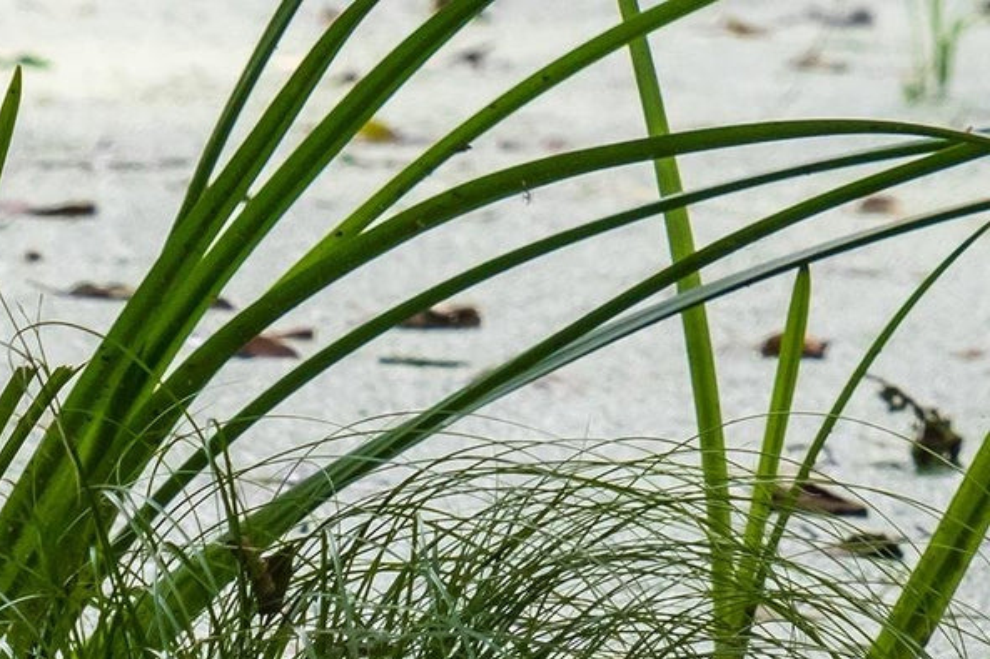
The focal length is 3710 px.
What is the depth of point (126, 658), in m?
2.257
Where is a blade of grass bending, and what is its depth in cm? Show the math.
Location: (456, 282)
Opposite edges: (136, 422), (977, 149)
Apparent size = √((977 - 136)² + (422 - 149)²) = 884 px
Real size ≈ 55.2 cm
Depth = focal length × real size / apparent size = 3710 × 55.2 / 884 = 231.7 cm
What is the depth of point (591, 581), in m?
2.348
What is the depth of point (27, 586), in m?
2.403
